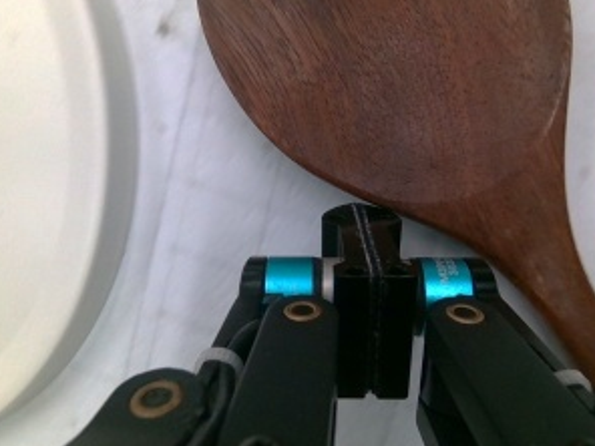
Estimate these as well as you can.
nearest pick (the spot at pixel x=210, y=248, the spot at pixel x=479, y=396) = spot at pixel x=479, y=396
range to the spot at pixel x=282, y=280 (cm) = 7.5
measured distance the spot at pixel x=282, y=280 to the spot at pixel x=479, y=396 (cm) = 3.6
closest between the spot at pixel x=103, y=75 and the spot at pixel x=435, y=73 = spot at pixel x=435, y=73
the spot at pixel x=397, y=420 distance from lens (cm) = 11.5
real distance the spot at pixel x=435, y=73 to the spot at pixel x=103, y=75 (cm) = 8.6
